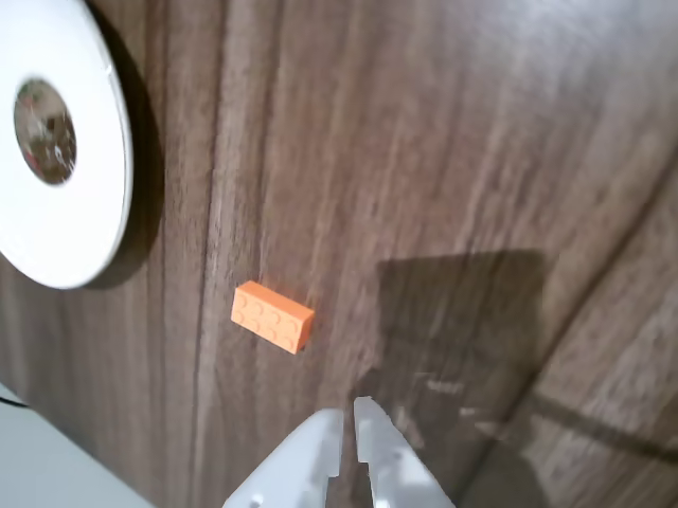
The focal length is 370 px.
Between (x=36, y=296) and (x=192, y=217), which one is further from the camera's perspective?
(x=36, y=296)

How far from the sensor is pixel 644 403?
108mm

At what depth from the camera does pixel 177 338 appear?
21.0cm

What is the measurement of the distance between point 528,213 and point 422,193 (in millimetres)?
31

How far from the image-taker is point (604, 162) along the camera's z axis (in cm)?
9.7

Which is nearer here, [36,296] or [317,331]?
[317,331]

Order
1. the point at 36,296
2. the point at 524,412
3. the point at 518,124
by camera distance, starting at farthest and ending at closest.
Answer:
the point at 36,296, the point at 524,412, the point at 518,124

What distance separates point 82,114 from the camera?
0.18m

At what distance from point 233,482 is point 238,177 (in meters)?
0.18

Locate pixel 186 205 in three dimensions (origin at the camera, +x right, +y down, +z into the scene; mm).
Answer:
(-59, -34, 176)

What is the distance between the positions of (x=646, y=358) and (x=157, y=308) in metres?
0.21

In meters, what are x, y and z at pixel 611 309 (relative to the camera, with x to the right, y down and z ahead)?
(0.087, 0.009, 0.106)

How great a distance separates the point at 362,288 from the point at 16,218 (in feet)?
0.76

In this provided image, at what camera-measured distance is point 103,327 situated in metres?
0.25

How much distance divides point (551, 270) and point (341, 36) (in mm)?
99

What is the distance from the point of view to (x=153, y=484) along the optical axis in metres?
0.28

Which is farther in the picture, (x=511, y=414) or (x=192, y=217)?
(x=192, y=217)

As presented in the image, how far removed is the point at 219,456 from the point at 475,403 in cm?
15.8

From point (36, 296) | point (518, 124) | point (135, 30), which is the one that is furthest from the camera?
point (36, 296)

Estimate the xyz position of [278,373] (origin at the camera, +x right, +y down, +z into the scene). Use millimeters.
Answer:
(-15, 47, 179)

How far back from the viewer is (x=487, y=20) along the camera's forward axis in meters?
0.10

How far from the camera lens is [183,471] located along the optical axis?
249mm

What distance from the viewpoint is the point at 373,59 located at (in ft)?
0.39
